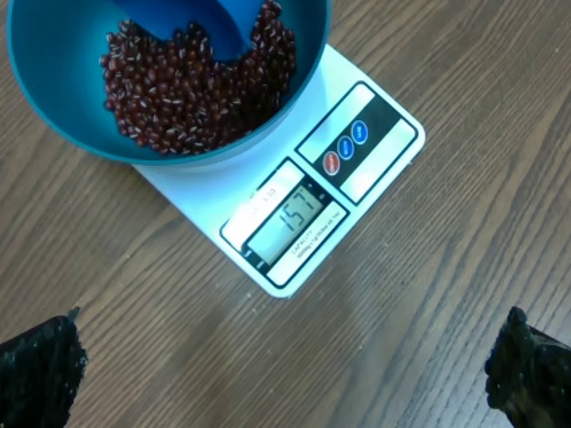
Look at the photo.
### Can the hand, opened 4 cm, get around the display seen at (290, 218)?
Yes.

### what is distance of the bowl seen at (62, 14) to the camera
About 25 cm.

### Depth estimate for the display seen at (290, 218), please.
About 28 cm.

